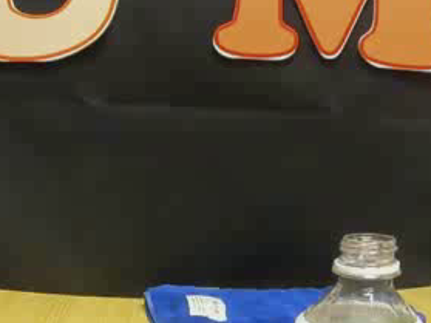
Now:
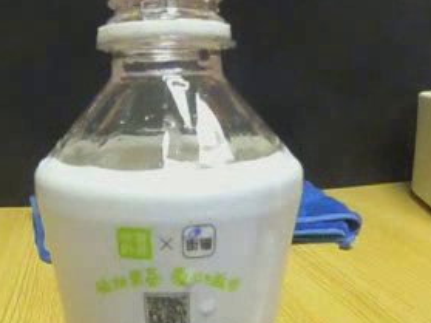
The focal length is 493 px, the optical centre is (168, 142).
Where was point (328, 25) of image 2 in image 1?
[407, 151]
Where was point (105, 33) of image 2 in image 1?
[341, 272]
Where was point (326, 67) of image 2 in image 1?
[404, 187]
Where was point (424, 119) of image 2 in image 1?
out of view
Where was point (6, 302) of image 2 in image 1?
out of view
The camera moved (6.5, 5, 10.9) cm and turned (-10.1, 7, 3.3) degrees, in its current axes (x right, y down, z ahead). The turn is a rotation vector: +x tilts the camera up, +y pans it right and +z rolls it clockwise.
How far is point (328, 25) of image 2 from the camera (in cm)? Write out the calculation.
Same point in image 1: (407, 151)
Lens distortion: too large to triangulate
Depth by eye ≈ 64.0 cm
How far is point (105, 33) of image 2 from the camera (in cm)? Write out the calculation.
Same point in image 1: (341, 272)
Lens distortion: too large to triangulate
Depth by eye ≈ 10.2 cm
